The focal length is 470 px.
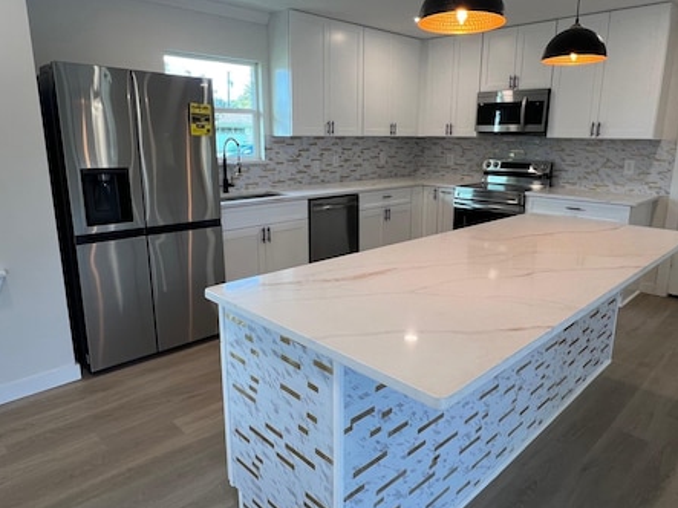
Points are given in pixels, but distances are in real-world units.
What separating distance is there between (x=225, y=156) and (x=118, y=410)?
2183mm

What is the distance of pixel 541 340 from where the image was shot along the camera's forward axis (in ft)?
3.76

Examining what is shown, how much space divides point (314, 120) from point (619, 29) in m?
2.52

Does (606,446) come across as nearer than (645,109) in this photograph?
Yes

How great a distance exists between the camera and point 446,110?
471 centimetres

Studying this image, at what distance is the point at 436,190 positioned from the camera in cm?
480

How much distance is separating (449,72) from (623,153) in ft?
5.94

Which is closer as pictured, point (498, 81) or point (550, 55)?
point (550, 55)

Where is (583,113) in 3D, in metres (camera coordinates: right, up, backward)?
(2.05, 1.17, -3.76)

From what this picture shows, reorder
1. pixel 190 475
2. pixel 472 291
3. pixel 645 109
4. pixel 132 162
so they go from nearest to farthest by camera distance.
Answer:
pixel 472 291 → pixel 190 475 → pixel 132 162 → pixel 645 109

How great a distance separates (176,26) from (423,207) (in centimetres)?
279

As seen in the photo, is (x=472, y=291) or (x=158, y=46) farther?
(x=158, y=46)

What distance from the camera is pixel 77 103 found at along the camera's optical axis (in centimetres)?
251

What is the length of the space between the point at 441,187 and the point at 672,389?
2.76 meters

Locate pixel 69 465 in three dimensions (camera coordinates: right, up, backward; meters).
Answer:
(-1.14, -0.90, -2.08)

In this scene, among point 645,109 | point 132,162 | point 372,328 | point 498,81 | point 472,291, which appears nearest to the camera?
point 372,328

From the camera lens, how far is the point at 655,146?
3.78 metres

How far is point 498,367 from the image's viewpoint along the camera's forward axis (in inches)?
39.9

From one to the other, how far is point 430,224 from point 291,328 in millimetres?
3870

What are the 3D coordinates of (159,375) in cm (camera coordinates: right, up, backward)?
(-104, -71, -282)

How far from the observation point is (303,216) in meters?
3.96

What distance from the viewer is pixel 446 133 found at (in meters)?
4.75

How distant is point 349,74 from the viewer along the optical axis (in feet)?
13.9
